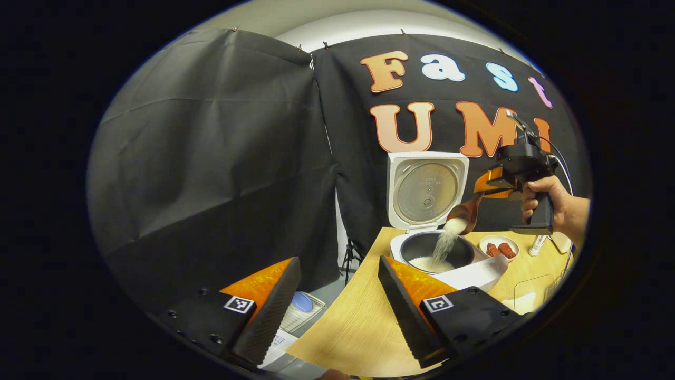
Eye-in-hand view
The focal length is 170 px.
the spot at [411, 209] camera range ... 453 millimetres
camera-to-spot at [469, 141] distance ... 560 millimetres
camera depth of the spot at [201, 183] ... 379 millimetres
